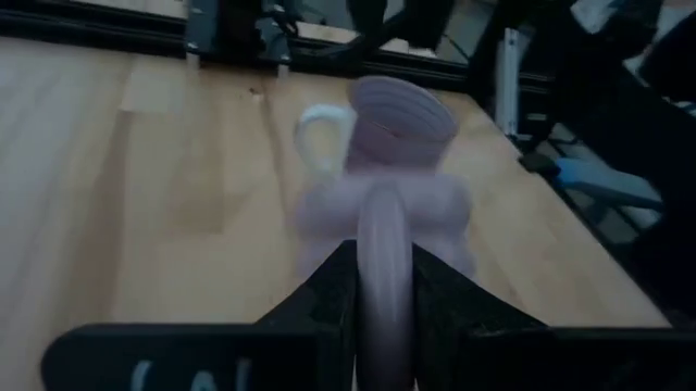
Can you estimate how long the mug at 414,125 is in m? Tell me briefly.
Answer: I'd put the mug at 414,125 at 0.121 m.
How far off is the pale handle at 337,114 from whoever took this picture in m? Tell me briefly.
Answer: About 0.259 m from the camera.
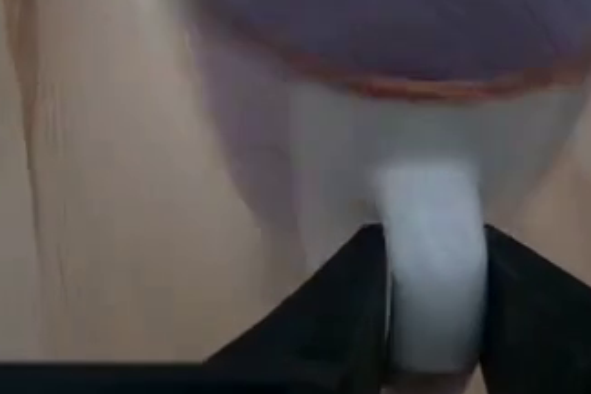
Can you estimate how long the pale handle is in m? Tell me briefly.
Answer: I'd put the pale handle at 0.035 m.
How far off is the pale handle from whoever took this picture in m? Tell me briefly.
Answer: About 0.100 m from the camera.
